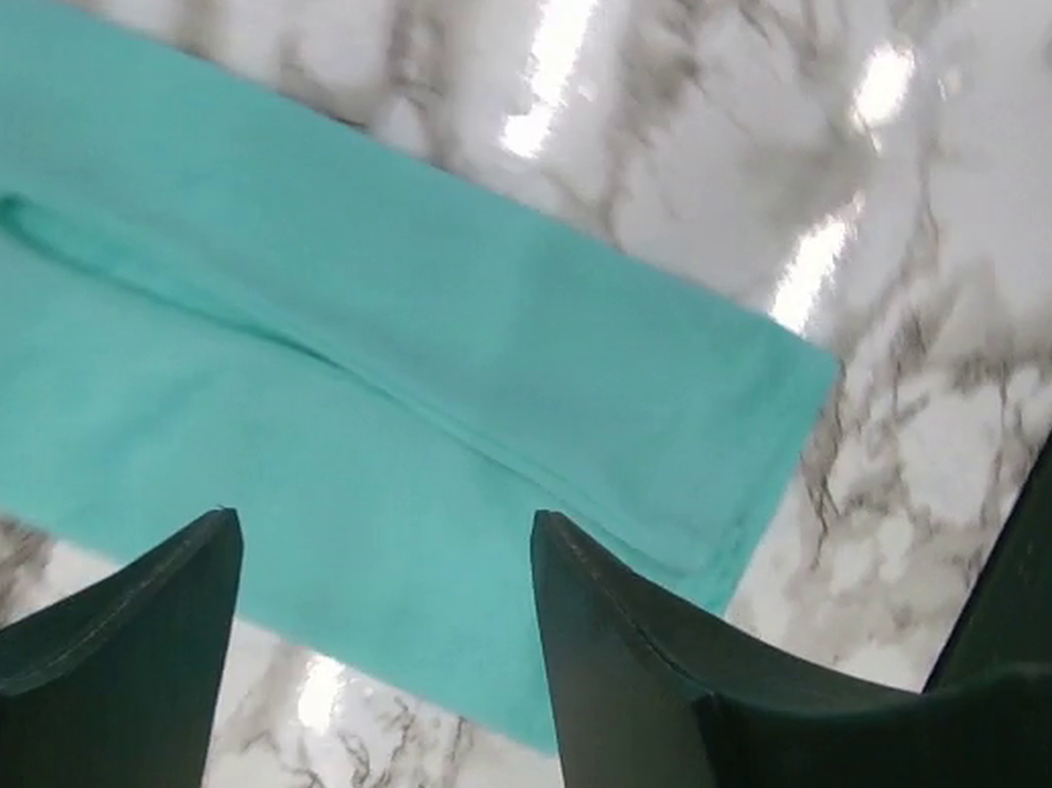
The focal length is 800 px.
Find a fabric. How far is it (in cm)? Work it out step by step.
Location: (151, 297)
Opposite edges: (118, 556), (316, 116)
Apparent span = sqrt((316 - 118)^2 + (556 - 116)^2) = 482 px
True span: about 22.0 cm
Distance from the camera = focal length * true span / apparent span = 800 * 22.0 / 482 = 36.5 cm
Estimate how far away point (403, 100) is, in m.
0.35
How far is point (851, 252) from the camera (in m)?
0.32
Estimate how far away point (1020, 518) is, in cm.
32.1
